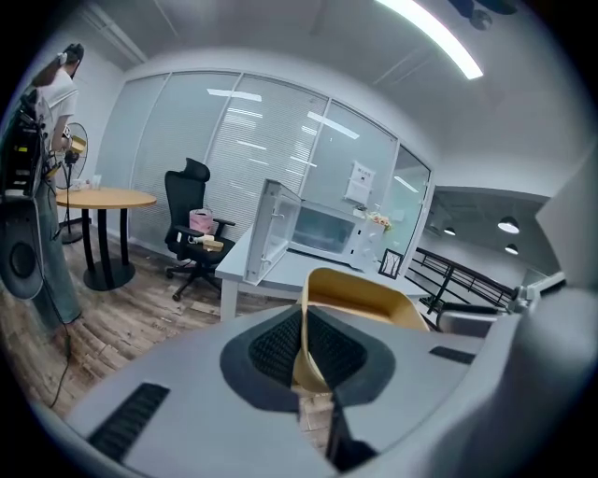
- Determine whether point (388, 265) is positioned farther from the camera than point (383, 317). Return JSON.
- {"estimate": true}
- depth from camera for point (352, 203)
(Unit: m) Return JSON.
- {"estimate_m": 1.671}
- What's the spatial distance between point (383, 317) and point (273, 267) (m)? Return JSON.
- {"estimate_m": 0.364}
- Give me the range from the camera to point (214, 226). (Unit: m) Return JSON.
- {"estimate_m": 1.378}
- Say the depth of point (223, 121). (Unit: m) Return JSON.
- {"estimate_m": 1.143}
